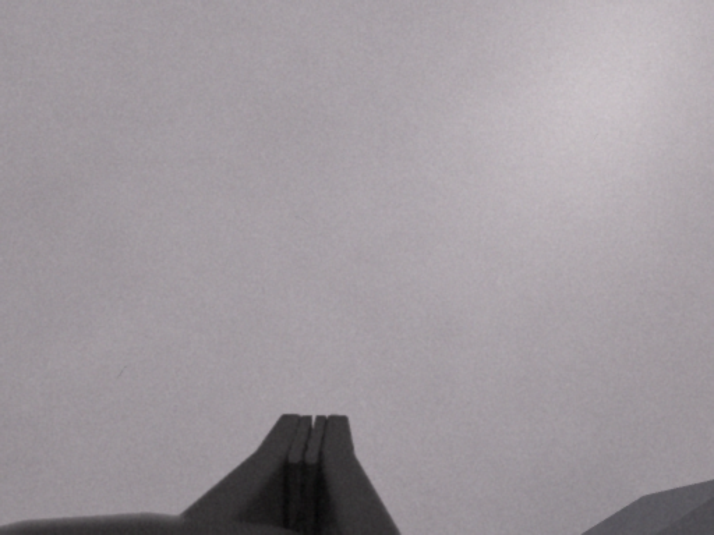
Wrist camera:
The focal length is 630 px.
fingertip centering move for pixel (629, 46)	right by 117 millimeters; up by 120 millimeters
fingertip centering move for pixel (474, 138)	right by 50 millimeters; up by 81 millimeters
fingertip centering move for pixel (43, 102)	left by 103 millimeters; up by 93 millimeters
